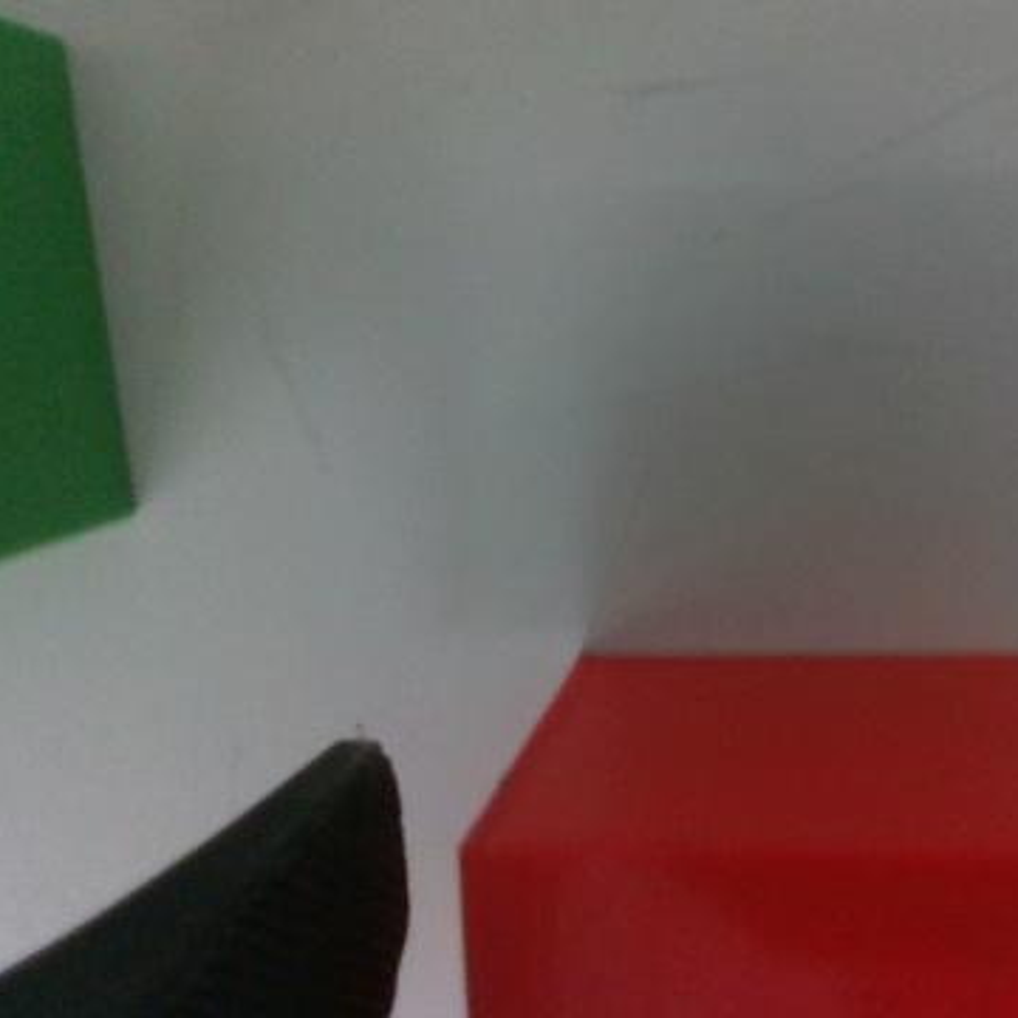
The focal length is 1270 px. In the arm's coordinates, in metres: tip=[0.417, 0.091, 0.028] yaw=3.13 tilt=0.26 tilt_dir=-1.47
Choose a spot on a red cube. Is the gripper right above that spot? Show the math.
Red cube: pixel (790, 835)
Spot straight below the gripper: (778, 860)
Offset right in the image ≈ 0.000 m
Offset up in the image ≈ 0.011 m
Image right, in the arm's axes = (cos(yaw), sin(yaw)) = (cos(3.13), sin(3.13)) = (-1.000, 0.012)
Image up, in the arm's axes = (-sin(yaw), cos(yaw)) = (-0.012, -1.000)
Move = offset right * image right + offset up * image up = 0.000 * (-1.000, 0.012) + 0.011 * (-0.012, -1.000) = (0.000, -0.011) m
Target = tip + move = (0.417, 0.091) + (0.000, -0.011) = (0.417, 0.080) m
Distance to move = sqrt(0.000^2 + (-0.011)^2) = 0.011 m
Lined up (within 0.02 m)? 0.011 < 0.02, so yes
